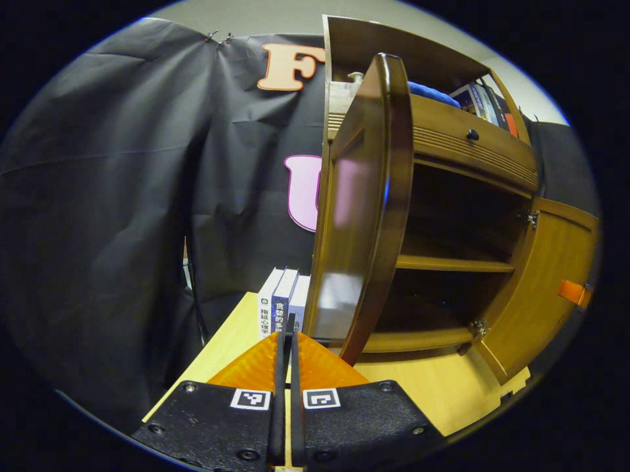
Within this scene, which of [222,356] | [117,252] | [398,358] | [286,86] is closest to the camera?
[117,252]

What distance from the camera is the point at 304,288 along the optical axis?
0.467m

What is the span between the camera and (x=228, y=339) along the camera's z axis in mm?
489

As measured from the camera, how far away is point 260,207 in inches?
27.10

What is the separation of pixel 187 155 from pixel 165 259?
1.112ft

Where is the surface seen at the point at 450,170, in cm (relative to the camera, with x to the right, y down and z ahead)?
(25.2, -13.3, 31.0)

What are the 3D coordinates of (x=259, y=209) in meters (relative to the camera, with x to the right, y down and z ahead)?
(-0.187, -0.103, 0.689)

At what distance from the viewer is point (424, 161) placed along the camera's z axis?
30.9cm

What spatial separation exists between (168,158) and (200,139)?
0.460 feet

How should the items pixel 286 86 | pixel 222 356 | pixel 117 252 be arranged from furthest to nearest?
pixel 286 86 > pixel 222 356 > pixel 117 252

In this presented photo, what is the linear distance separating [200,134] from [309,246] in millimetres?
552

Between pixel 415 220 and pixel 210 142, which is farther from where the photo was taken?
pixel 415 220

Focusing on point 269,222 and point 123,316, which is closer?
point 123,316

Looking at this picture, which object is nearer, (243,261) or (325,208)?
(325,208)

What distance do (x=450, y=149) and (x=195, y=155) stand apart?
632 millimetres

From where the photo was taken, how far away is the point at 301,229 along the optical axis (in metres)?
0.711

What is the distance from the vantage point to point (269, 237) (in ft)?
2.357

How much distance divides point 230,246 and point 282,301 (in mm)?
367

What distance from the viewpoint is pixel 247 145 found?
23.82 inches

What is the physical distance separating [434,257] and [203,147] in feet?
2.368

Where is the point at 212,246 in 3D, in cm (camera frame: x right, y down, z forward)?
(-33.2, 4.0, 62.7)

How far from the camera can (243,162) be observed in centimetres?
61.4

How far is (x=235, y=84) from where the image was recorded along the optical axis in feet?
1.782
